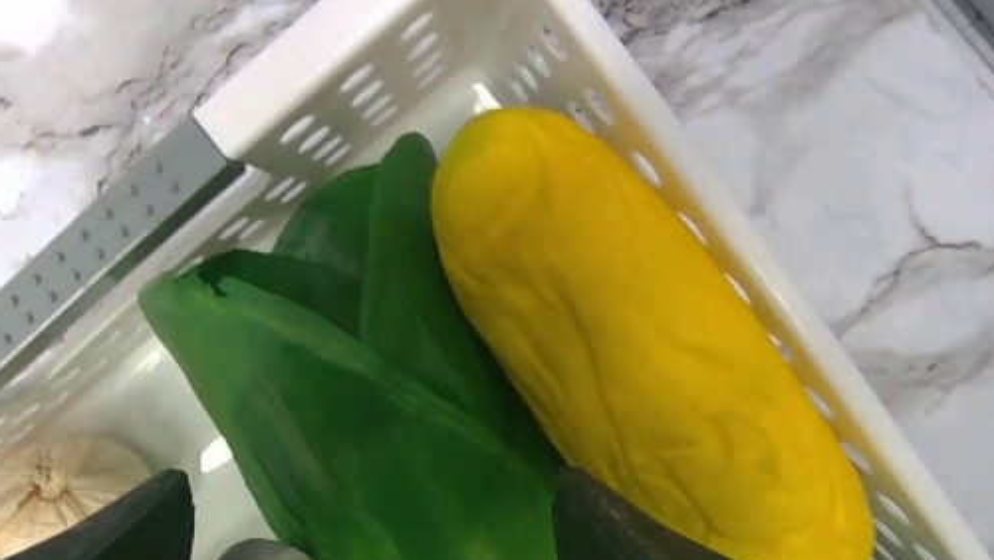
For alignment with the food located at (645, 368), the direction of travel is right.
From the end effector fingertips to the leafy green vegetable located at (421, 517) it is 0.5 inches.
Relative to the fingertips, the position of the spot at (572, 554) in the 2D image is lower.
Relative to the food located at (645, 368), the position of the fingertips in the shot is lower.
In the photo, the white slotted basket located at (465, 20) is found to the right of the gripper.
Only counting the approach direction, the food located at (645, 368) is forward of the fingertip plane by 0.4 inches.
